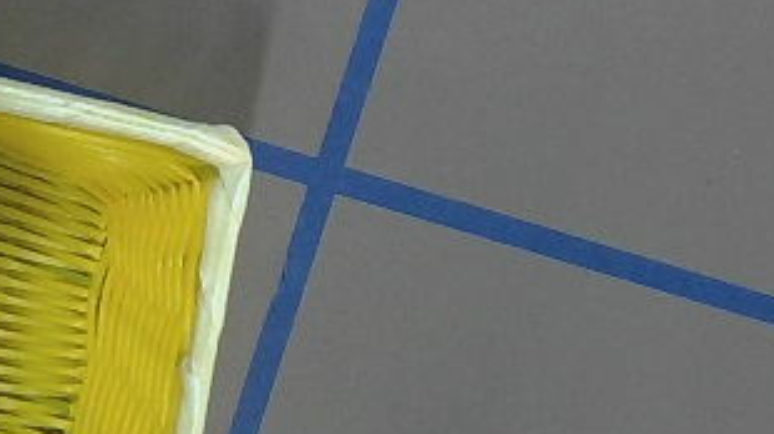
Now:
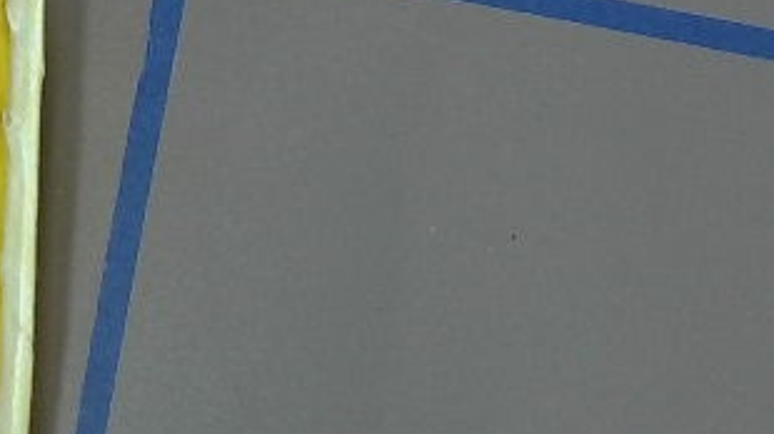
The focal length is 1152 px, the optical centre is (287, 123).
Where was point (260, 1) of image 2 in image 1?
[389, 244]
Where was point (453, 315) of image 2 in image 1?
out of view
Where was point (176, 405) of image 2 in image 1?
out of view
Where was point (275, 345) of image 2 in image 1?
out of view
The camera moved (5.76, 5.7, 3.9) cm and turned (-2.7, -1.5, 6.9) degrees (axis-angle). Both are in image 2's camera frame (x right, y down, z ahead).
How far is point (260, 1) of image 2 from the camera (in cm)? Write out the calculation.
Same point in image 1: (389, 244)
Lens distortion: small
With the camera's turn undone = (389, 244) rotated by (2.7, 1.5, -6.9) degrees = (430, 175)
Parallax in y = 175 - 1 = 174 px
Pixels from centre = 175 - 123 = 52 px
Depth = (focal length × move down - pixels from centre × move ahead) / parallax = (1152 × 5.7 - 52 × 3.9) / 174 = (6566.4 - 202.8) / 174 = 6363.6 / 174 = 36.6 cm
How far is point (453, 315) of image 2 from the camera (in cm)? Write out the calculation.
Same point in image 1: out of view, so can't triangulate
Estimated depth ≈ 38.0 cm
